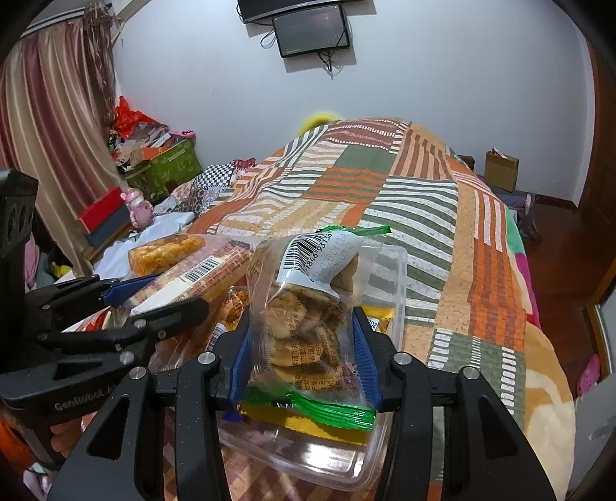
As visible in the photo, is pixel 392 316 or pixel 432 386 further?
pixel 392 316

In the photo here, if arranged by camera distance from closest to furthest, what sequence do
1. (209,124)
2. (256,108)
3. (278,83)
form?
1. (278,83)
2. (256,108)
3. (209,124)

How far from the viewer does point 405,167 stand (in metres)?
0.394

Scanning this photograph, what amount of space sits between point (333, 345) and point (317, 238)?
0.048 metres

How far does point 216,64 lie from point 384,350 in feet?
5.764

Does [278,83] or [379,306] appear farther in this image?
[278,83]

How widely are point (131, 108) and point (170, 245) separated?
222.9 centimetres

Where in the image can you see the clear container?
[399, 293]

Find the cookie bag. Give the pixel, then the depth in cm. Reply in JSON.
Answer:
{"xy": [308, 308], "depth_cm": 9.7}

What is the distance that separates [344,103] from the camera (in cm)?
117.7

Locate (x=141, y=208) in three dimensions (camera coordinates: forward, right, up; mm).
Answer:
(900, -726, 216)

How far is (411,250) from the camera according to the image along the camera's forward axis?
251 millimetres

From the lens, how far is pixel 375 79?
3.342ft

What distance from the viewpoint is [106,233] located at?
866 mm

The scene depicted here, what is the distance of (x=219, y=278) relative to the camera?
0.156 meters

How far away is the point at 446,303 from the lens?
0.663ft

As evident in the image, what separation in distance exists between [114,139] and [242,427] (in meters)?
2.180

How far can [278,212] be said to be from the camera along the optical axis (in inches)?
12.96

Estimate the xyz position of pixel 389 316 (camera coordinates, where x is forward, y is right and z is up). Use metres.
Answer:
(0.137, 0.055, -0.038)
